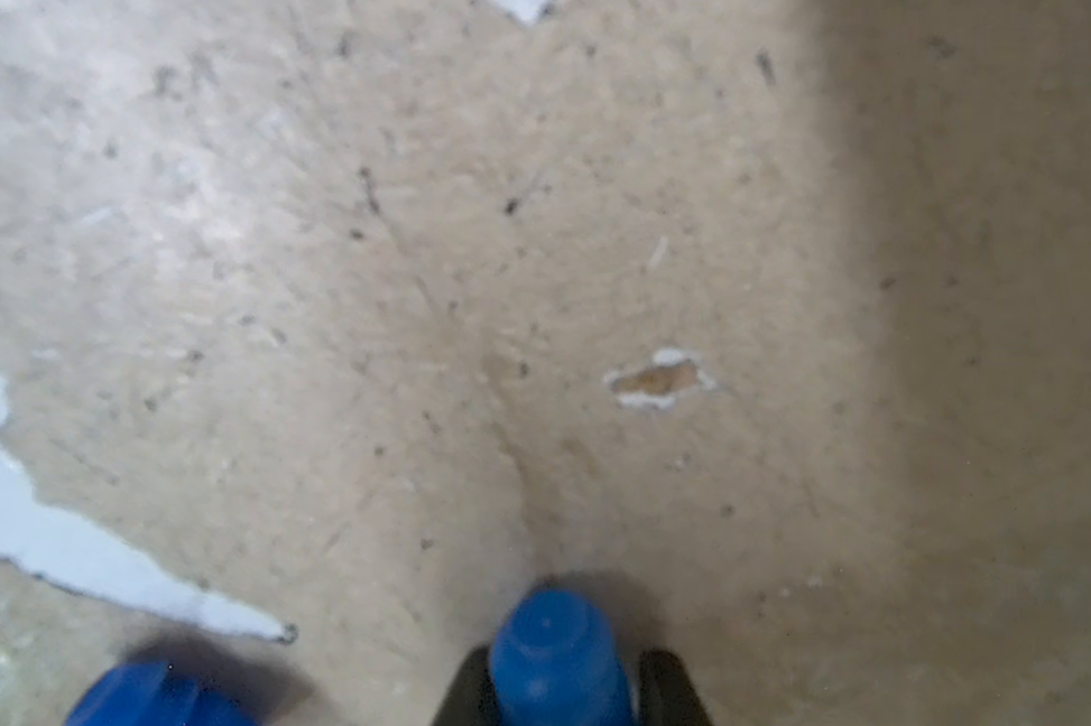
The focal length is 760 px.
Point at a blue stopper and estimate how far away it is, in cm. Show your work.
Location: (562, 713)
Endpoints: (500, 725), (631, 694)
Span in the image = sqrt((631 - 500)^2 + (725 - 694)^2) = 135 px
Physical span: about 1.5 cm
Distance = focal length * physical span / span in the image = 760 * 1.5 / 135 = 8.4 cm
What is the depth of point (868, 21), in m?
0.065
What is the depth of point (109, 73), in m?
0.061
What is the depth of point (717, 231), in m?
0.072
